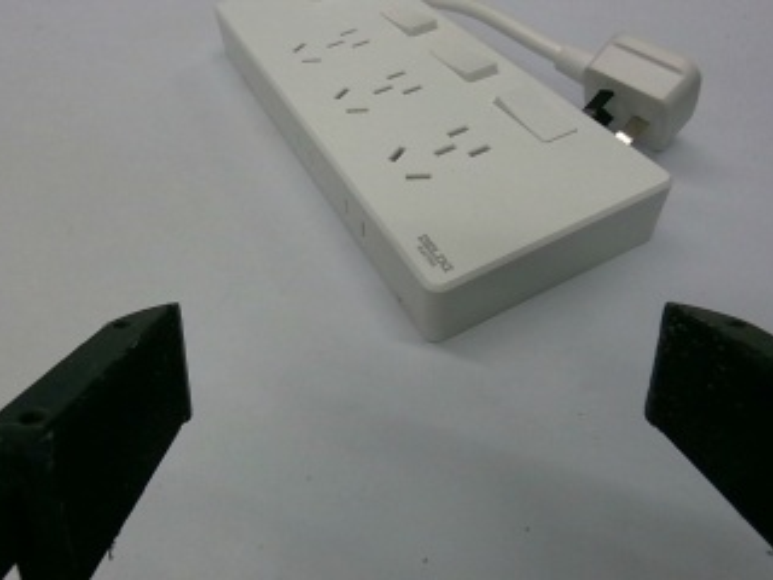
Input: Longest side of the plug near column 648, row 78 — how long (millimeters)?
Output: 39 mm.
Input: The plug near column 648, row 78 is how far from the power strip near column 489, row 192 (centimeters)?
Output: About 7.3 cm, straight-line.
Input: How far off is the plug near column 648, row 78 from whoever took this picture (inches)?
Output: I'd say 6.9 in.
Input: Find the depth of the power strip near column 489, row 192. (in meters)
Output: The power strip near column 489, row 192 sits about 0.159 m away.
